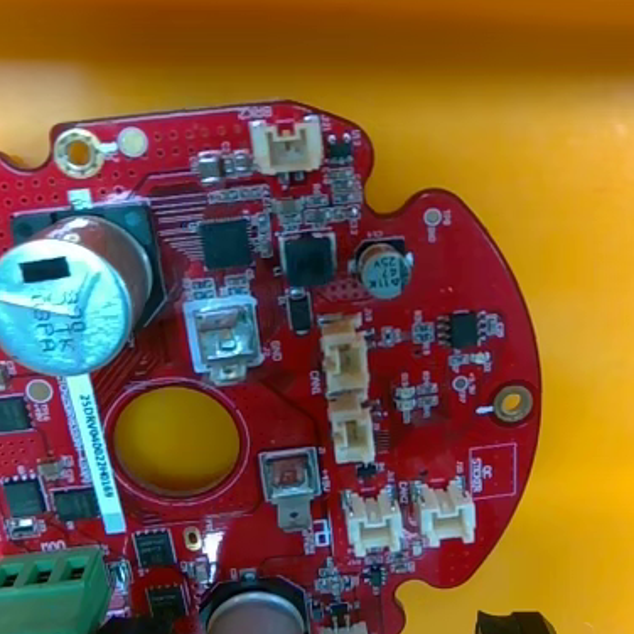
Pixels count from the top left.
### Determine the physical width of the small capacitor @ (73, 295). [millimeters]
Roughly 15 millimeters.

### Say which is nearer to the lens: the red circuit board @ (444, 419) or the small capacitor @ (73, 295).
That would be the small capacitor.

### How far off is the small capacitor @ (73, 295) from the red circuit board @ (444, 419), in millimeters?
roughly 55 millimeters

